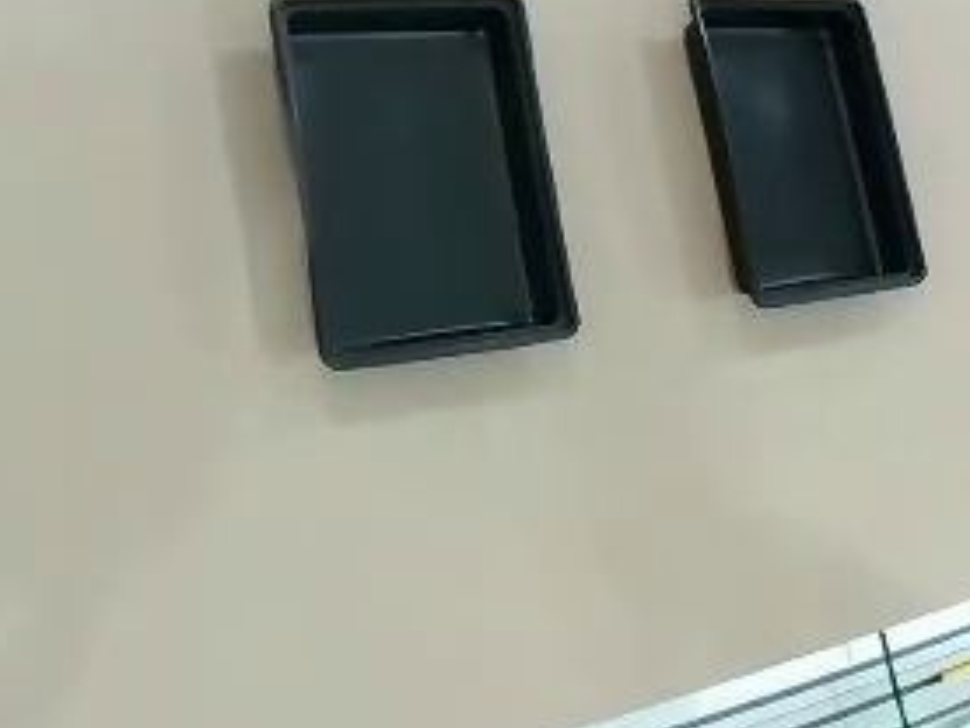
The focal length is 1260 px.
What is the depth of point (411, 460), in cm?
63.1
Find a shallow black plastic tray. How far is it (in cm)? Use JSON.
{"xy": [411, 92], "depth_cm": 64.4}
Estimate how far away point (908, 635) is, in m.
0.933
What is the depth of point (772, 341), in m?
0.738
